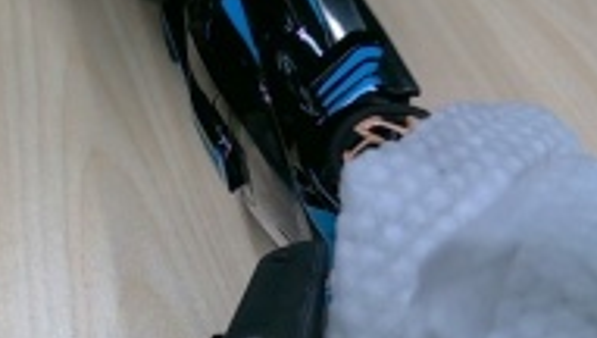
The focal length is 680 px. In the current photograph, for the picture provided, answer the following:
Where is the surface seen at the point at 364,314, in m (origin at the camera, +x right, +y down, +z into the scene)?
(0.008, 0.018, 0.082)

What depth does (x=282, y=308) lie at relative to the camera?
7.7cm

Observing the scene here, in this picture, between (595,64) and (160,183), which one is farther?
(595,64)

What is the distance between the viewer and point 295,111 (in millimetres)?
125

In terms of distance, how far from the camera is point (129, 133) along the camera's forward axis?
0.195 meters

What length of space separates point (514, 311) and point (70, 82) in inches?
6.46

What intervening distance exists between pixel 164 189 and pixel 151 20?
0.068 meters

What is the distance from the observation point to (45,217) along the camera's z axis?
17.7 centimetres

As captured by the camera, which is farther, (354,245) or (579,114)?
(579,114)

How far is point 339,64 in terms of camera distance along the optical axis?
0.118 meters

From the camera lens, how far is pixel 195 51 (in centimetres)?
16.2

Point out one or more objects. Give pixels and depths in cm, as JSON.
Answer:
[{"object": "bunched white wipe", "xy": [470, 292], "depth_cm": 7.8}]

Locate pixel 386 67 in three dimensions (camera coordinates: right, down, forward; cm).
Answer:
(1.5, -1.7, 11.8)

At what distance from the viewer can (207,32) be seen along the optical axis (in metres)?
0.155

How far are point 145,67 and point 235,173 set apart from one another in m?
0.065

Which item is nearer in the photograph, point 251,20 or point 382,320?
point 382,320

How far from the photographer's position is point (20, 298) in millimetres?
162

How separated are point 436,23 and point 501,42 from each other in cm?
2.3
